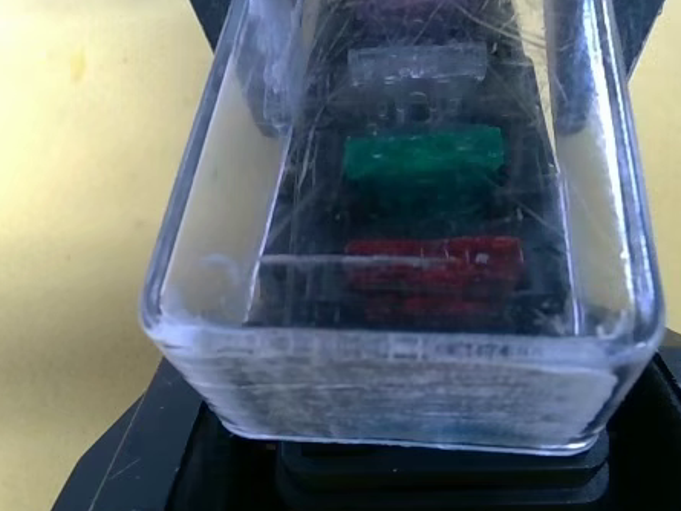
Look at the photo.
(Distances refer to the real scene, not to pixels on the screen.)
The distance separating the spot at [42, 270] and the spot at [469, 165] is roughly 9cm.
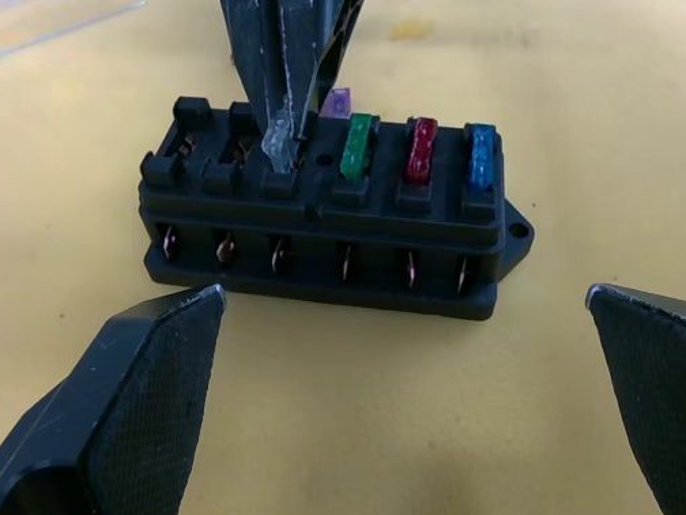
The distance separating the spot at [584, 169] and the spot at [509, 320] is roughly 6cm.
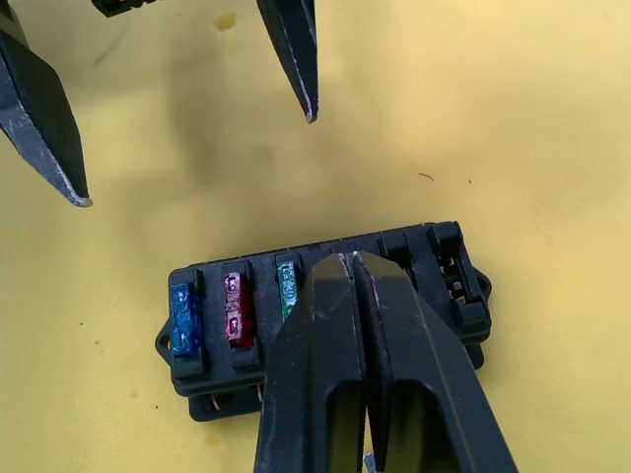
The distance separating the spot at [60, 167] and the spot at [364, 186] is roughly 9cm.
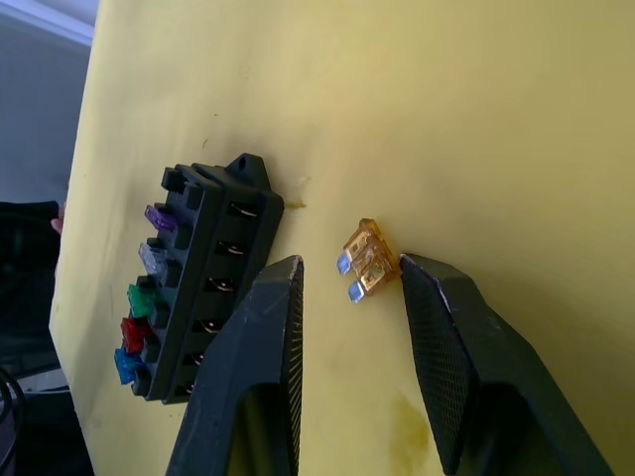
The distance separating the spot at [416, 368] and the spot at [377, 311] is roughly 2cm.
